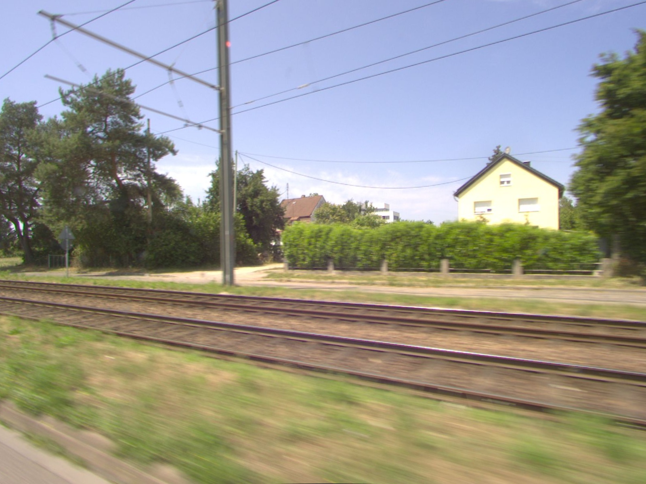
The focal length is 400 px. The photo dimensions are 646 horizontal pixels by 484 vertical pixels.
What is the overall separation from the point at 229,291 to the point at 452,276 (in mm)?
10260

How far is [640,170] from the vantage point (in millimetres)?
13460

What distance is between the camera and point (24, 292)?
1589 cm

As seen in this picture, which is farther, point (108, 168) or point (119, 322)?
point (108, 168)

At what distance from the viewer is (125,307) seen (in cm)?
1112

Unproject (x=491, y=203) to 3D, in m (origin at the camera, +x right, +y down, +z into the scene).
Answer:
(18.82, -4.12, 44.15)

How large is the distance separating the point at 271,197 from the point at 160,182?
39.8ft

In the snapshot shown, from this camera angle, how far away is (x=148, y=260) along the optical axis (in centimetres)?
3032

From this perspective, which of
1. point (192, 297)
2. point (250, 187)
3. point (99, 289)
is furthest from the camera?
point (250, 187)

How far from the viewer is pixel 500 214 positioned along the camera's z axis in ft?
143

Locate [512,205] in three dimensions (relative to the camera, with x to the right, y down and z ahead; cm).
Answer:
(2048, -379, 4291)

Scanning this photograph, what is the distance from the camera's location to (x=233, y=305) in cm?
1084

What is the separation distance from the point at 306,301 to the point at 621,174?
42.1ft

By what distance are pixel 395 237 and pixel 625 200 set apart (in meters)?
9.29

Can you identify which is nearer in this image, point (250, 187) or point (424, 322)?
point (424, 322)

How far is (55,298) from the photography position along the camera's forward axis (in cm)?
1340

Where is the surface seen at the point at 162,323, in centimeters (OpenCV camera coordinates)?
(-364, 178, 899)

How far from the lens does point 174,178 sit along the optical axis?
36378 mm

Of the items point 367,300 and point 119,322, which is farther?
point 367,300

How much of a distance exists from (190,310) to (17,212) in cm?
3682

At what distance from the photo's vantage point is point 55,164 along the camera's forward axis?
87.2ft

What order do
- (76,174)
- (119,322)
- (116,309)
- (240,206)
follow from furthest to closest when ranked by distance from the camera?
(240,206) → (76,174) → (116,309) → (119,322)

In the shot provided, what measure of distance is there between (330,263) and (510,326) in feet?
49.9
